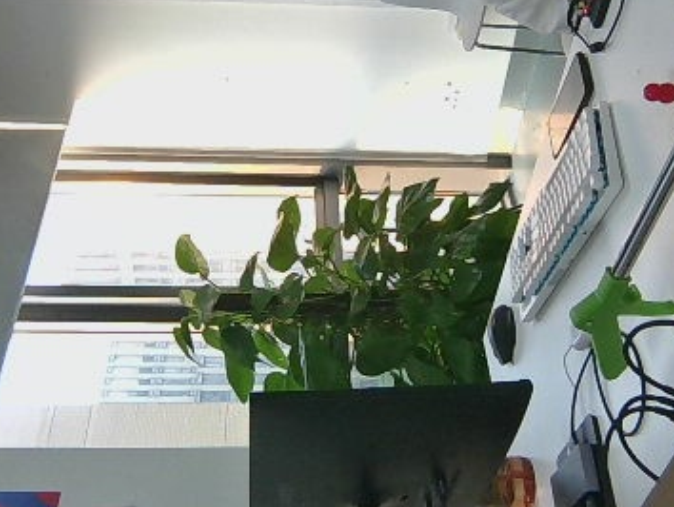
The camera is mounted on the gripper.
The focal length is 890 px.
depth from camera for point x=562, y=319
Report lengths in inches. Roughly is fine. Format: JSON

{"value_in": 51}

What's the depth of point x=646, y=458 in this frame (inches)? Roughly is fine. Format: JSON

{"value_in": 39}

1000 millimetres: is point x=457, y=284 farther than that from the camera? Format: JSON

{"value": true}

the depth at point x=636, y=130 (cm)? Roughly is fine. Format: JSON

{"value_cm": 103}

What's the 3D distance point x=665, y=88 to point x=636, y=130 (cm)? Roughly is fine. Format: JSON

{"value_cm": 11}

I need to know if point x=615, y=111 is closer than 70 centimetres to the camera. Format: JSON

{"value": false}

